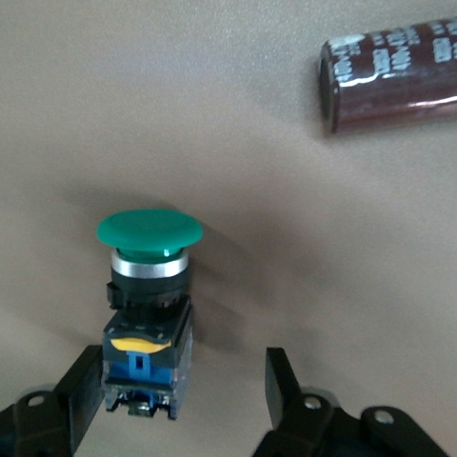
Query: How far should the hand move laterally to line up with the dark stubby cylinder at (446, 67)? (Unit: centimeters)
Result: right: 7.7 centimeters
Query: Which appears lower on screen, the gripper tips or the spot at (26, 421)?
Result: the spot at (26, 421)
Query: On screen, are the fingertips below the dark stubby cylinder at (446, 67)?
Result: yes
